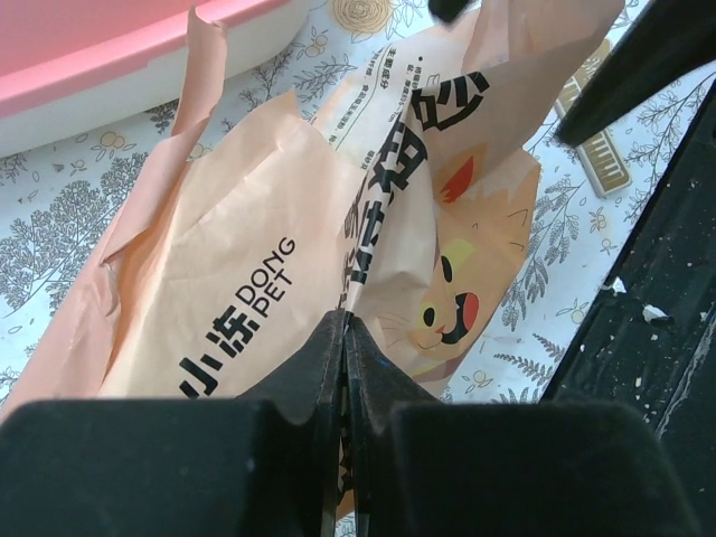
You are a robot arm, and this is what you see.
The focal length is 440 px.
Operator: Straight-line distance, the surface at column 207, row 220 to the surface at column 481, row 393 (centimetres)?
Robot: Approx. 19.6 cm.
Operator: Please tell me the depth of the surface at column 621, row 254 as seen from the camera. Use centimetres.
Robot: Approx. 28.3 cm.
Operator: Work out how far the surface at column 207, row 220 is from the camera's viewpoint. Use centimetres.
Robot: Approx. 14.9 cm.
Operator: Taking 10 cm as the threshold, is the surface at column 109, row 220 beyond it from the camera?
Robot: Yep.
